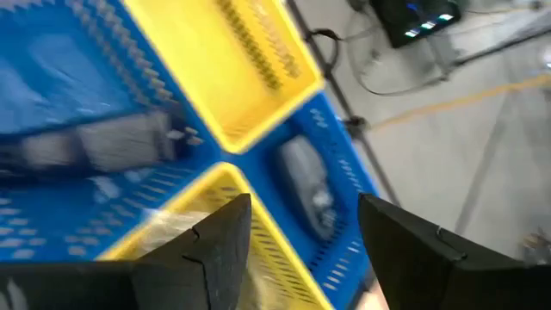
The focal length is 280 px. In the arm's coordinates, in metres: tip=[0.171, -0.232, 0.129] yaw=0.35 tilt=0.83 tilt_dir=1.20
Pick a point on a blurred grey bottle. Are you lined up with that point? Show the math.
Blurred grey bottle: pixel (312, 194)
Going straight down, the gripper lands at: (192, 211)
Error right in the image ≈ 0.091 m
Error up in the image ≈ 0.016 m
Image right, in the arm's axes = (cos(yaw), sin(yaw)) = (cos(0.35), sin(0.35)) = (0.939, 0.343)
Image up, in the arm's axes = (-sin(yaw), cos(yaw)) = (-0.343, 0.939)
Move = error right × image right + error up × image up = 0.091 × (0.939, 0.343) + 0.016 × (-0.343, 0.939) = (0.080, 0.046) m
New position = tip + move = (0.171, -0.232) + (0.080, 0.046) = (0.251, -0.186) m
Distance to move = √(0.080² + 0.046²) = 0.092 m
Lined up (within 0.02 m)? 0.092 ≥ 0.02, so no
